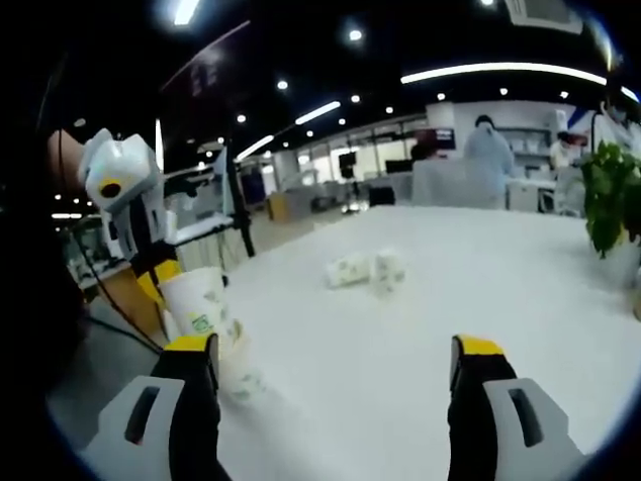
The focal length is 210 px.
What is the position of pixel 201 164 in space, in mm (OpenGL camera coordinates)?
(-3281, 2085, -4978)

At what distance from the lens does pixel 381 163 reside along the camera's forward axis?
16.712 feet

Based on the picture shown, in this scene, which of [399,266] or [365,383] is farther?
[399,266]

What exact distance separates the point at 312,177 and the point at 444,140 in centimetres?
346.5

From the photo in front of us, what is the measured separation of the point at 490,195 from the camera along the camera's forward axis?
2.594 ft

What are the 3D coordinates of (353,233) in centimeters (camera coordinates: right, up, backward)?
(12.2, 2.4, -79.2)

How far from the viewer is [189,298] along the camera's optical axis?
15.0 centimetres

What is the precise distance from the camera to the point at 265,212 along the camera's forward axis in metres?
5.33

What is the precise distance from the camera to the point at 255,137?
4.97 meters

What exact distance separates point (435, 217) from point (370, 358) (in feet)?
2.45

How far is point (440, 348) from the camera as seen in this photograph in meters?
0.22

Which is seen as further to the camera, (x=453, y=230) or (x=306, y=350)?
(x=453, y=230)

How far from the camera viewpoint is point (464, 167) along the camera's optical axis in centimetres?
86.3

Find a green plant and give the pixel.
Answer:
(613, 199)

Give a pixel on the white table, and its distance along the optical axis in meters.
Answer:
[483, 290], 0.296 meters

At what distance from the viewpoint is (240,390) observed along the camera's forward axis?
0.559 feet

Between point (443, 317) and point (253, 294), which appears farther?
point (253, 294)

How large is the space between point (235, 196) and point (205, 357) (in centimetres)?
80.8

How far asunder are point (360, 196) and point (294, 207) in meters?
1.63
